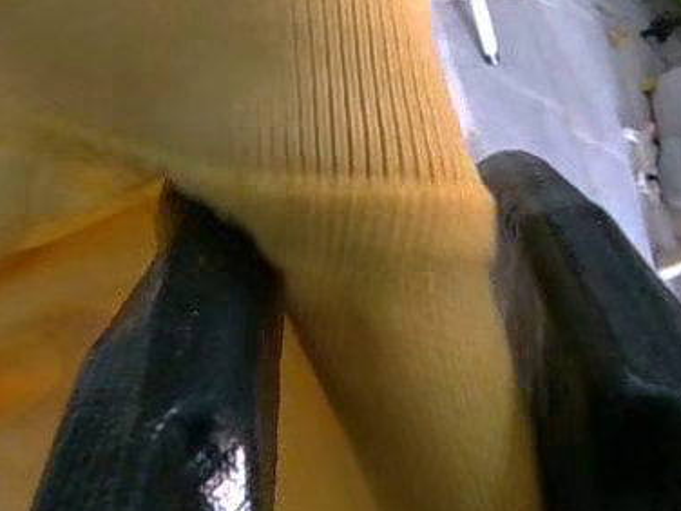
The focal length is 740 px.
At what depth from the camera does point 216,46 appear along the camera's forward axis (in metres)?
0.063

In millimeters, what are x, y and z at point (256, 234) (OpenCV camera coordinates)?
(-8, -2, 67)

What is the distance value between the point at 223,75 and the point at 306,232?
16 mm

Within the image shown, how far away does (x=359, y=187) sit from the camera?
62 millimetres

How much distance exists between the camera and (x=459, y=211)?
0.210 feet

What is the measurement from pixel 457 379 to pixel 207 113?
0.108ft

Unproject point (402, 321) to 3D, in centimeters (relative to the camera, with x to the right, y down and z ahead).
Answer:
(0.6, 0.6, 6.6)

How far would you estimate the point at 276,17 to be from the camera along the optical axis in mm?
61

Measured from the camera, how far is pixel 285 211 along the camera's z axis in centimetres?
6.4

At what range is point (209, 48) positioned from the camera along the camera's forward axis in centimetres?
6.4

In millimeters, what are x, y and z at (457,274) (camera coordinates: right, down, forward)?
(10, 2, 65)

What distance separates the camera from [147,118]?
69 mm

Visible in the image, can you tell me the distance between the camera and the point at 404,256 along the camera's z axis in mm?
64

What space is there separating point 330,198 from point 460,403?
0.073 ft

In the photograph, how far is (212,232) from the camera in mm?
69

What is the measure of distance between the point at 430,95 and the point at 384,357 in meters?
0.024
